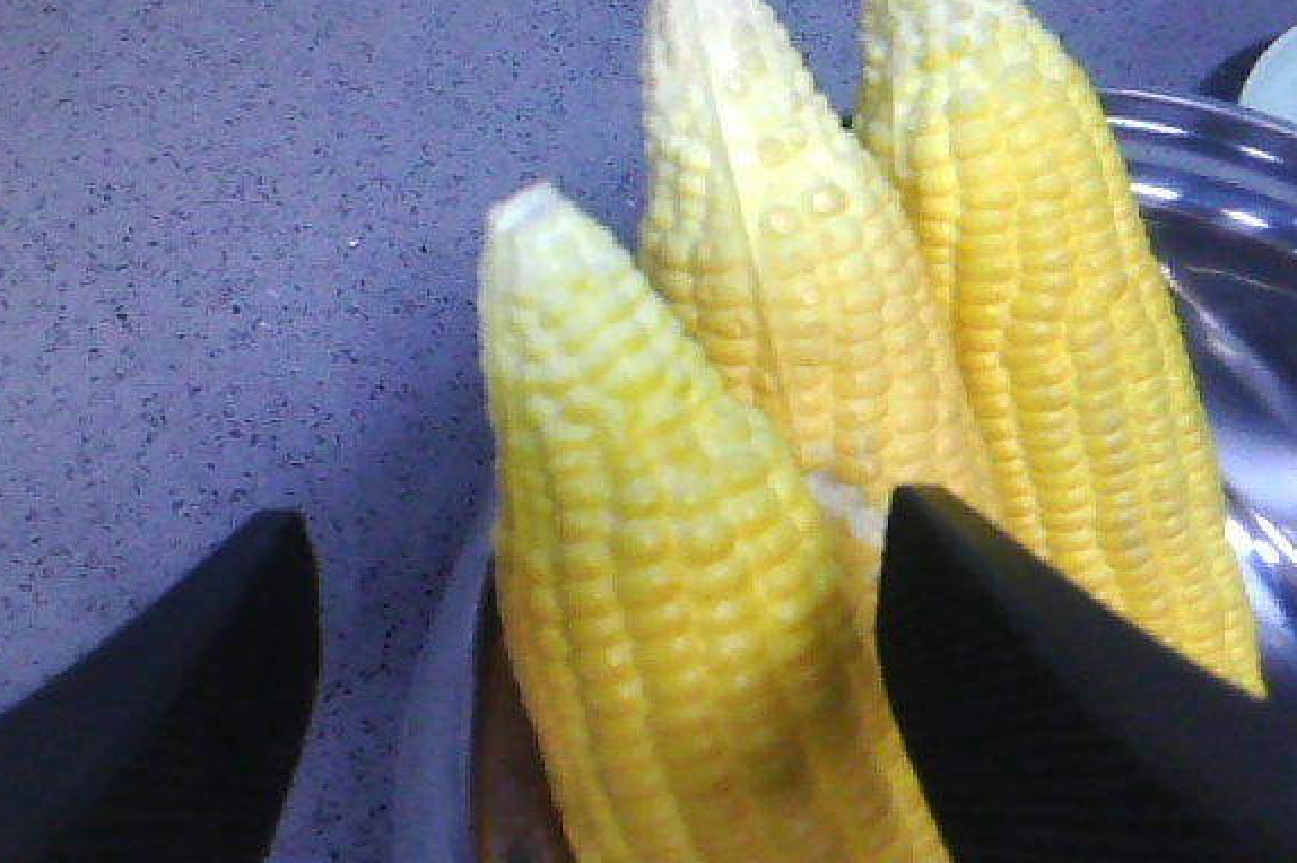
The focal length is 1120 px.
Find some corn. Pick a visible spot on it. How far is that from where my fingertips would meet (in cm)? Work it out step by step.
Where the fingertips would meet: at (596, 569), depth ≈ 12.0 cm
Corn: at (697, 672), depth ≈ 11.9 cm
Ahead = object depth − fingertip depth = 11.9 − 12.0 = -0.1 cm
Right of the fingertips ≈ 1.1 cm
Down from the fingertips ≈ 1.0 cm
Distance = √(ahead² + right² + down²) = √((-0.1)² + 1.1² + 1.0²) = 1.5 cm
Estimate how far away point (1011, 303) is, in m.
0.178
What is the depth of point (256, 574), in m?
0.099
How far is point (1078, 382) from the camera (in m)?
0.182
